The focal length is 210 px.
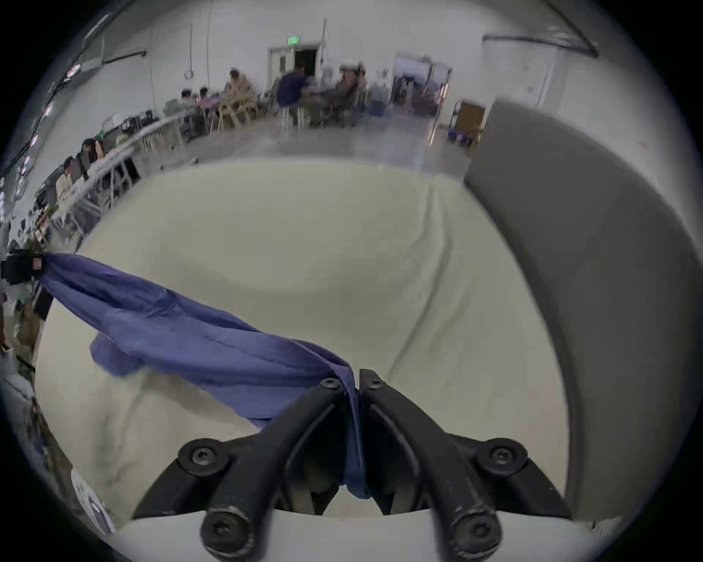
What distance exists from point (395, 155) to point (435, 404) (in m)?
2.955

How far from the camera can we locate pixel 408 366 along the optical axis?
1.117 ft

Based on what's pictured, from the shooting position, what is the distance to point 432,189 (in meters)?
0.762

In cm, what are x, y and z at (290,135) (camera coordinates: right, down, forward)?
(-97.0, -231.5, 268.1)

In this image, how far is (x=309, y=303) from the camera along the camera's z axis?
0.399 m

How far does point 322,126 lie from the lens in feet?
10.158

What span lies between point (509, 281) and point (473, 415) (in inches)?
15.70

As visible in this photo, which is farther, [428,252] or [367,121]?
[367,121]

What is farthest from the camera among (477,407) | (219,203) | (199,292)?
(219,203)

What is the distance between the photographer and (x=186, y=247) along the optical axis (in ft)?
1.501

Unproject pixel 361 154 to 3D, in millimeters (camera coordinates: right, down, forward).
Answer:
(133, -1603, 2329)

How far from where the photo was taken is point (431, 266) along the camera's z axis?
490 mm

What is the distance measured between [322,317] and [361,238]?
0.240 meters

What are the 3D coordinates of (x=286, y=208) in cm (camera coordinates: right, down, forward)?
(-19.6, -21.9, 58.4)

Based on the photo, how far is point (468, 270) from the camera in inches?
19.60

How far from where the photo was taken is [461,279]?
476 mm

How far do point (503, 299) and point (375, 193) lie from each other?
531 millimetres

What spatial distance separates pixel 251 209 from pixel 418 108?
22.251 feet

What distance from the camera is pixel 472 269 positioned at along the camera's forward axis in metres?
0.501

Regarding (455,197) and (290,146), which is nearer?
(455,197)

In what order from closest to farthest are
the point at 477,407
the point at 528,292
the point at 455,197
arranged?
1. the point at 477,407
2. the point at 528,292
3. the point at 455,197

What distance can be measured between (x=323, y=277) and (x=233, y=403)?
30.9 cm

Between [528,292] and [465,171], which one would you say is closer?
[528,292]
